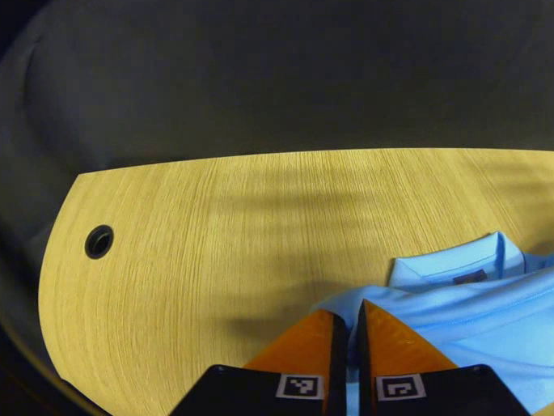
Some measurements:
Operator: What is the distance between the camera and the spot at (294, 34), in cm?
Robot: roughly 18.1 centimetres
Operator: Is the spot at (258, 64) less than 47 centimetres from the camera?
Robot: yes
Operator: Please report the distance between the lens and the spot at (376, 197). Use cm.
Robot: roughly 29.0 centimetres
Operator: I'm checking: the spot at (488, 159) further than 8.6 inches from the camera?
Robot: yes
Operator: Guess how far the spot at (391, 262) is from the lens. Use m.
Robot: roughly 0.231 metres
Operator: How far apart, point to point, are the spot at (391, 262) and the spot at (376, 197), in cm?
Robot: roughly 9.6 centimetres
